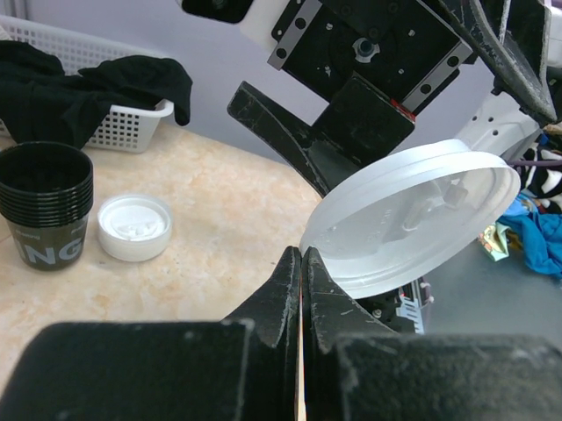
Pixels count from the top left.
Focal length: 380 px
- Tell me how far it is between the white sip lid at <411, 219> and the loose white lid at <134, 228>.
a) 4.0 in b) 17.0 in c) 10.5 in d) 6.5 in
- b
- Tell me how far it is between pixel <350, 241> and pixel <291, 322>.
a) 1.6 in b) 5.7 in c) 3.1 in d) 0.9 in
- c
- Tell me how far it is between pixel <408, 94> and pixel <447, 119>.
a) 48.2 in b) 12.4 in c) 24.4 in d) 6.3 in
- c
- Tell me how far it is between pixel <32, 326> and pixel <399, 223>.
a) 10.8 in b) 16.7 in c) 7.0 in d) 4.5 in
- b
